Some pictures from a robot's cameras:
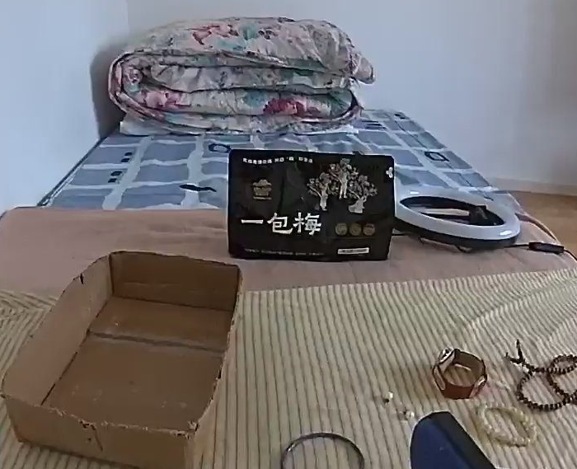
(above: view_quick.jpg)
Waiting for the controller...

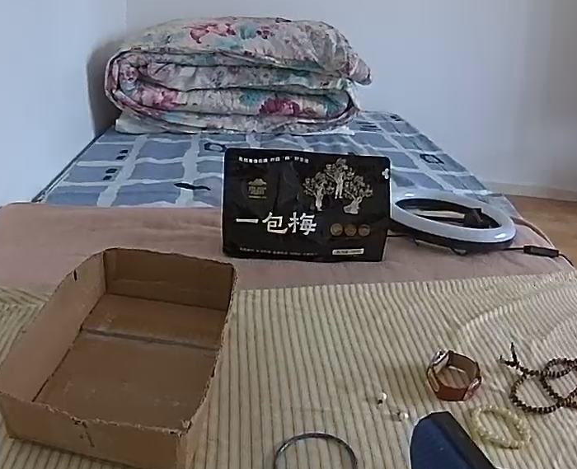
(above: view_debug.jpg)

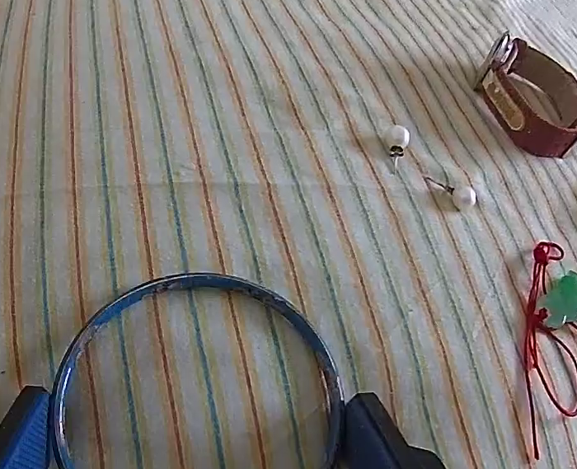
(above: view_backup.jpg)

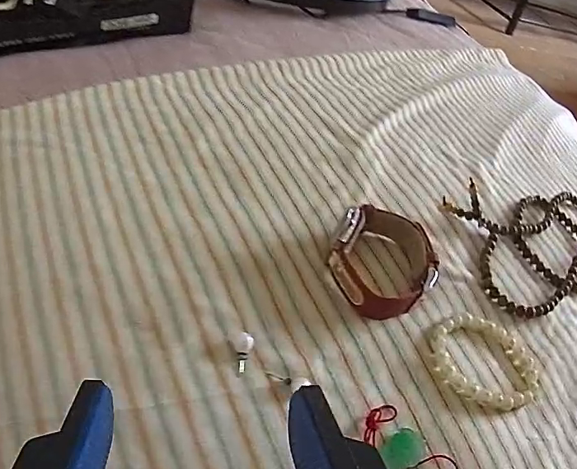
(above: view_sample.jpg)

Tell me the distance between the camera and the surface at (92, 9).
13.6 inches
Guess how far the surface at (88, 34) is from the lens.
14.1 inches
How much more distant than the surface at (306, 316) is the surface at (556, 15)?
76.9 inches
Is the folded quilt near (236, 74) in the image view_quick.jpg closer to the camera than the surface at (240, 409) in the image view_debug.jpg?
no
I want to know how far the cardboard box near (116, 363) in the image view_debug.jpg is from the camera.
18.6 inches
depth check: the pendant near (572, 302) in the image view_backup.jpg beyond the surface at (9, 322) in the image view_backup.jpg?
yes
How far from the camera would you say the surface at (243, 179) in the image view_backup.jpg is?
6.0 inches
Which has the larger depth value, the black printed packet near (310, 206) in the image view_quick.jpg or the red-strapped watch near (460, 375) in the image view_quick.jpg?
the black printed packet
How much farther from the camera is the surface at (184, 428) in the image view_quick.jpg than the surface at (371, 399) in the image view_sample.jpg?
7.8 inches
